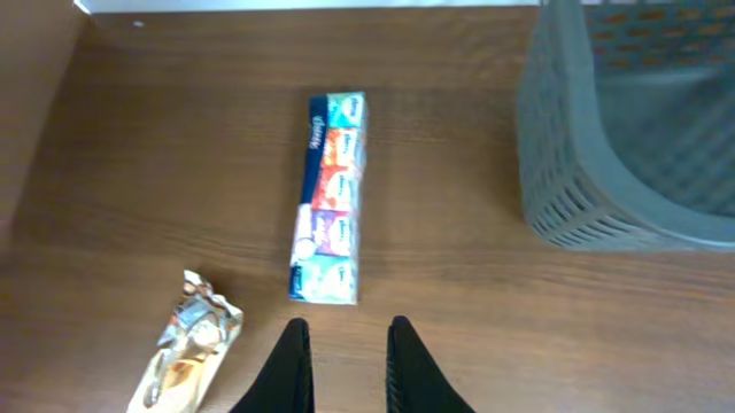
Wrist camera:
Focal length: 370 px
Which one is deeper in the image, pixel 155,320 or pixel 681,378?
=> Pixel 155,320.
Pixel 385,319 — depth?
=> 459 mm.
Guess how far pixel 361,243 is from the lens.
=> 490 mm.
